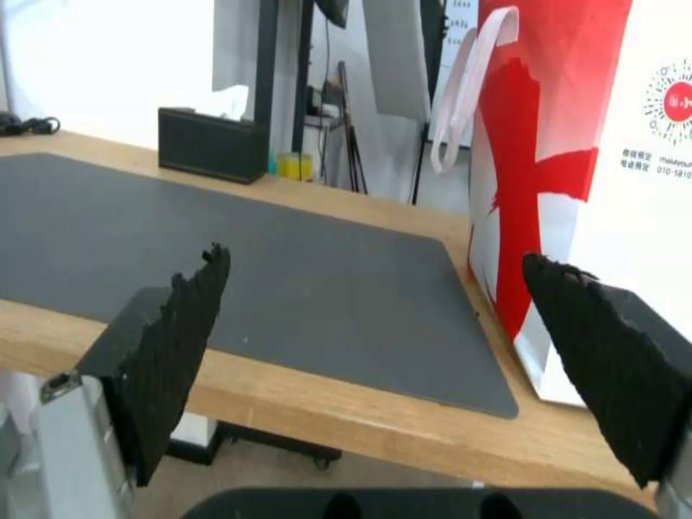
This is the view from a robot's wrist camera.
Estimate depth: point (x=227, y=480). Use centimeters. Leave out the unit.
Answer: 111.3
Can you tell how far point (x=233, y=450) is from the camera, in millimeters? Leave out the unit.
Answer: 1194
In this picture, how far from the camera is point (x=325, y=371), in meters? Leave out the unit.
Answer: 0.306
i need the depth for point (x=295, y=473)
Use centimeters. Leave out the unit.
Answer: 116.6
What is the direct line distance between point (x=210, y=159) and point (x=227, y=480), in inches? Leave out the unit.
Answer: 30.7
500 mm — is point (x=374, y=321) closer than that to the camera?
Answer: yes
